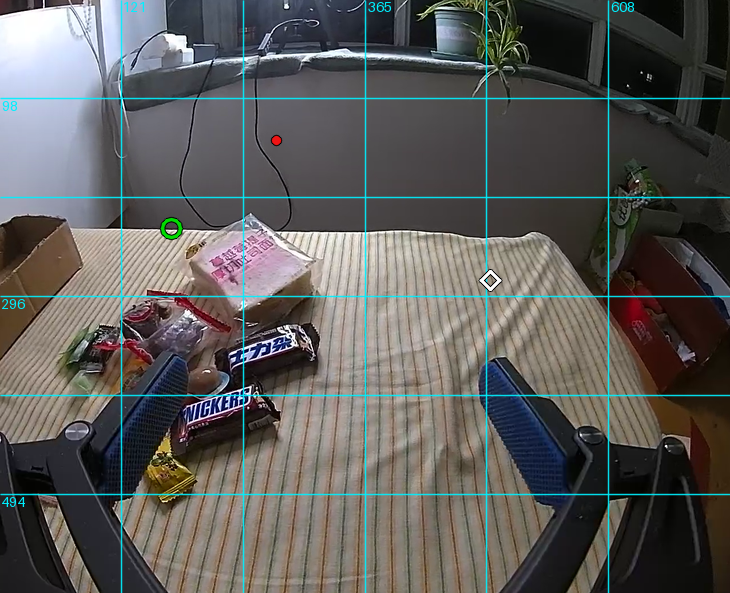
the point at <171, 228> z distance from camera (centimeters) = 71.3
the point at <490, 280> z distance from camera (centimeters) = 34.3
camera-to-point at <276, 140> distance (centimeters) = 60.9
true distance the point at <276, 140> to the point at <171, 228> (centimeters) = 33.0
